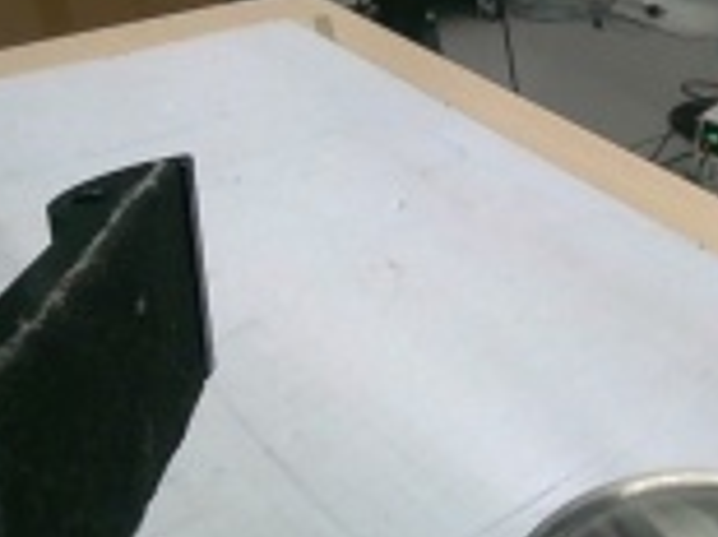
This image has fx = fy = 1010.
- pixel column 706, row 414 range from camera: 37.0 cm
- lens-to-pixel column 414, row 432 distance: 37.1 cm
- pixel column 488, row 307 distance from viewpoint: 43.4 cm
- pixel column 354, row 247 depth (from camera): 47.8 cm
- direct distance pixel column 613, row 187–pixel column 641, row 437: 19.3 cm
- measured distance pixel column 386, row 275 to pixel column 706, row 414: 15.4 cm
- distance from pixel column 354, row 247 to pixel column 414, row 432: 12.9 cm
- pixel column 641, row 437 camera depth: 36.3 cm
